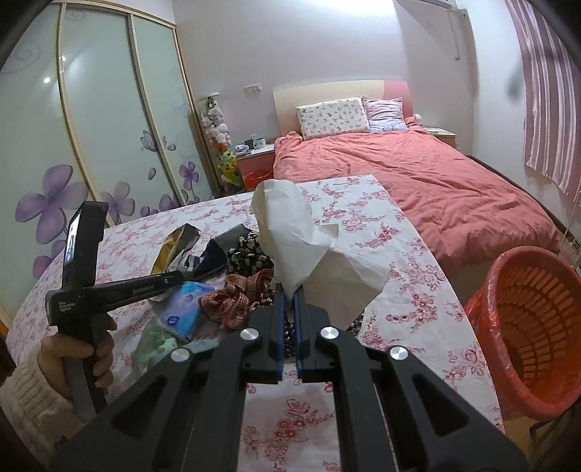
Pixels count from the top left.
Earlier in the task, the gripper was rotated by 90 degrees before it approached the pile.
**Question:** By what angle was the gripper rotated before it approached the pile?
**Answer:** The gripper was rotated by 90 degrees.

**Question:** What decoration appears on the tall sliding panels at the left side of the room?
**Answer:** The panels are decorated with purple flowers.

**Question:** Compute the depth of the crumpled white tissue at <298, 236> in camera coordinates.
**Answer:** 0.4 ft.

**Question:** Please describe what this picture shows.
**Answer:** The picture shows a bedroom in which a black gripper is positioned over a cloth-covered surface bearing a pile of assorted crumpled items, with a white crumpled item at the gripper's tips, a person's hand holding a black device at the left, and a bed in the background.

